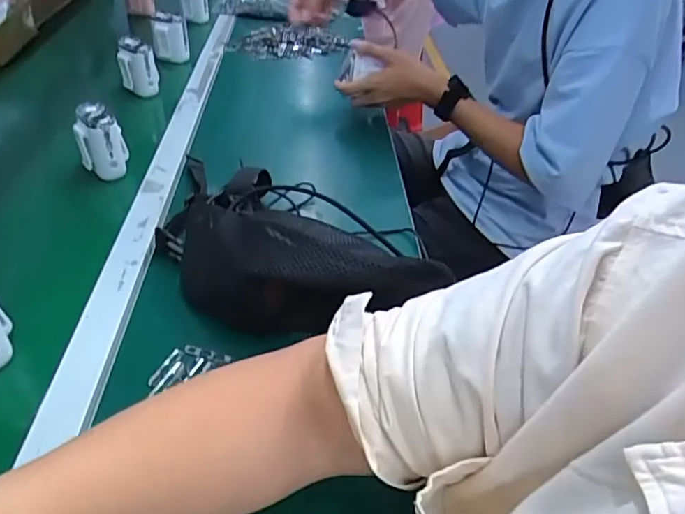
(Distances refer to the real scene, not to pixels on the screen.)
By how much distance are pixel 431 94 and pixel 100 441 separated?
2.299 ft

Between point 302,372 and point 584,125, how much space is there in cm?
54.2

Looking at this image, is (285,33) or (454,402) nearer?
(454,402)

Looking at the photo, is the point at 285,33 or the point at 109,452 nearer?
the point at 109,452

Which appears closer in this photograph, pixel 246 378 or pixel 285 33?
pixel 246 378

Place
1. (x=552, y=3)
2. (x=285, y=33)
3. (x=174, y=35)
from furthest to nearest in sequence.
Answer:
(x=285, y=33)
(x=174, y=35)
(x=552, y=3)

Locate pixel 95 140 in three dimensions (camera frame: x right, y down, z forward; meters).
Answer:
(-0.315, -0.148, 0.675)

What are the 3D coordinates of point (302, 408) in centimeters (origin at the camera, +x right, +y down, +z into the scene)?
(-2.4, 9.0, 32.2)

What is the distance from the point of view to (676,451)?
0.198m

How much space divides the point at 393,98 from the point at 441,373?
24.23 inches

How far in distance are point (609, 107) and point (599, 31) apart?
9.7 centimetres

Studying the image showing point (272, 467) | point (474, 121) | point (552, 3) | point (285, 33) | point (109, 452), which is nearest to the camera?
point (109, 452)

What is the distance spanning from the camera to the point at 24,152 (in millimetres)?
1054

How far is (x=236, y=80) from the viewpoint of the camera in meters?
1.158

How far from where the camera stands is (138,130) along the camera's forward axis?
92.5cm

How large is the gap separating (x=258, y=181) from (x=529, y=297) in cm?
41.9

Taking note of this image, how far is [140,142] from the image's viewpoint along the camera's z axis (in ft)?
3.031

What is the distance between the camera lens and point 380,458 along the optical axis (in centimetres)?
29.8

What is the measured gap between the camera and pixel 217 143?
4.438 feet

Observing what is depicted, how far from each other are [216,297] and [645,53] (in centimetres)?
59.4

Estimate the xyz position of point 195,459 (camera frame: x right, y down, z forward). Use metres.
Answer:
(-0.084, 0.116, 0.308)

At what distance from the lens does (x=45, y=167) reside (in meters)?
1.121

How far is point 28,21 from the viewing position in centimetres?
111.3
